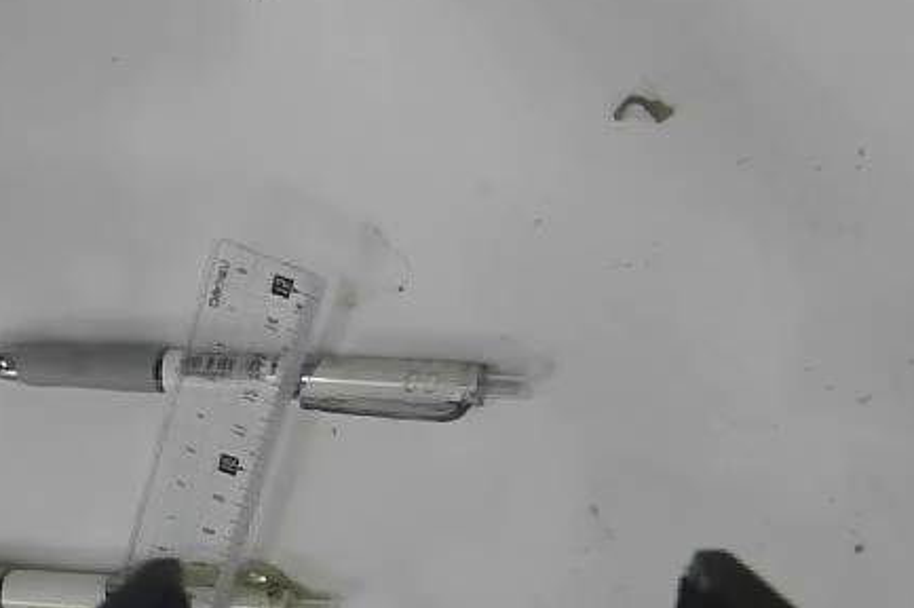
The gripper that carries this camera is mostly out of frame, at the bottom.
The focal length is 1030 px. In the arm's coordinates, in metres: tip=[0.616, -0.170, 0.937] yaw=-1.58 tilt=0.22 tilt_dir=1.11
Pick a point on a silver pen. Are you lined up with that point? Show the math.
Silver pen: at (378, 387)
Going straight down, the gripper lands at: (532, 283)
Offset right in the picture ≈ -0.037 m
Offset up in the picture ≈ -0.026 m
Picture right, in the arm's axes = (cos(yaw), sin(yaw)) = (cos(-1.58), sin(-1.58)) = (-0.009, -1.000)
Picture up, in the arm's axes = (-sin(yaw), cos(yaw)) = (1.000, -0.009)
Move = offset right × picture right + offset up × picture up = -0.037 × (-0.009, -1.000) + (-0.026) × (1.000, -0.009) = (-0.026, 0.037) m
Target = tip + move = (0.616, -0.170) + (-0.026, 0.037) = (0.590, -0.133) m
Length of the move = √((-0.026)² + 0.037²) = 0.045 m
Lined up (within 0.02 m)? 0.045 ≥ 0.02, so no
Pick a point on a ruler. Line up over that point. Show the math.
Ruler: at (260, 302)
Going straight down, the gripper lands at: (532, 283)
Offset right in the picture ≈ -0.070 m
Offset up in the picture ≈ -0.009 m
Picture right, in the arm's axes = (cos(yaw), sin(yaw)) = (cos(-1.58), sin(-1.58)) = (-0.009, -1.000)
Picture up, in the arm's axes = (-sin(yaw), cos(yaw)) = (1.000, -0.009)
Move = offset right × picture right + offset up × picture up = -0.070 × (-0.009, -1.000) + (-0.009) × (1.000, -0.009) = (-0.008, 0.070) m
Target = tip + move = (0.616, -0.170) + (-0.008, 0.070) = (0.608, -0.100) m
Length of the move = √((-0.008)² + 0.070²) = 0.070 m
Lined up before moving (within 0.02 m)? 0.070 ≥ 0.02, so no
